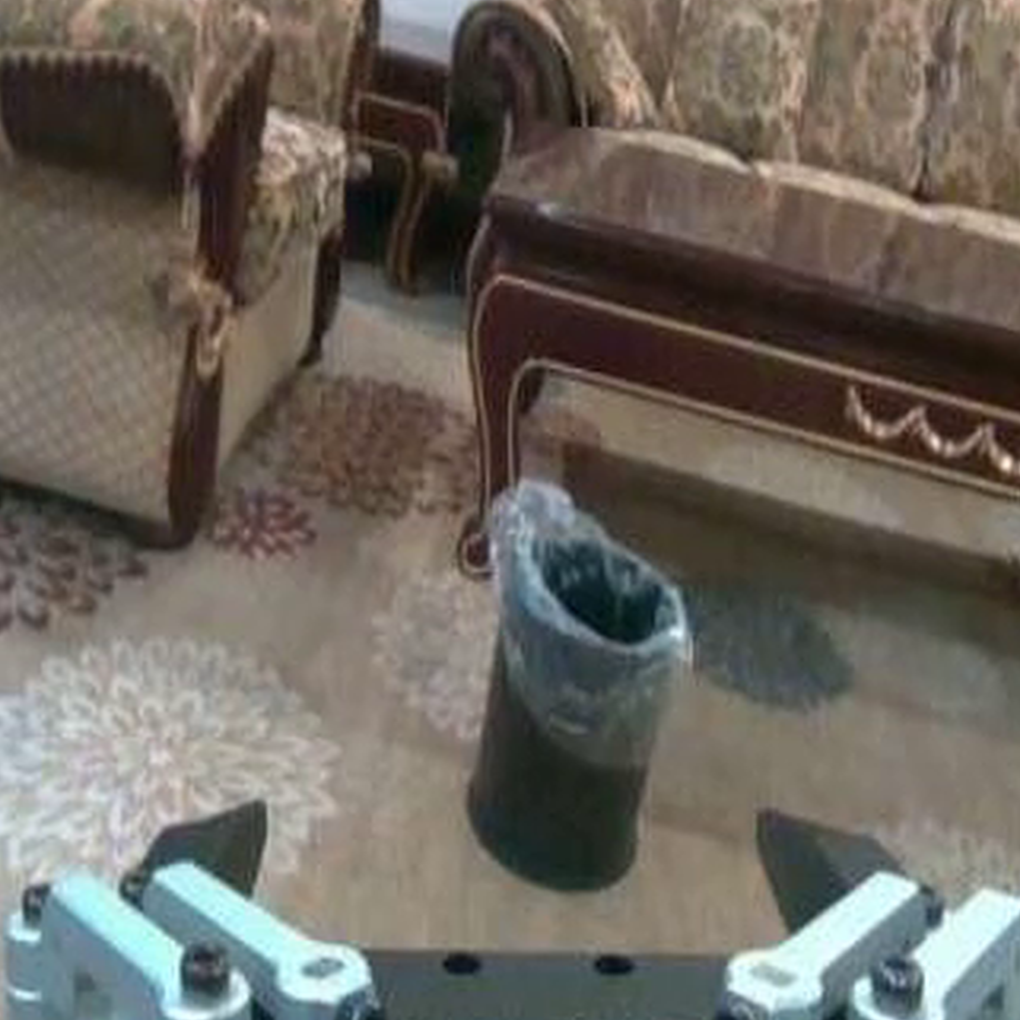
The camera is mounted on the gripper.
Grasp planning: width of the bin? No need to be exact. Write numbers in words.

twenty-two centimetres

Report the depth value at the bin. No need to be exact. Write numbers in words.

one hundred twenty-three centimetres

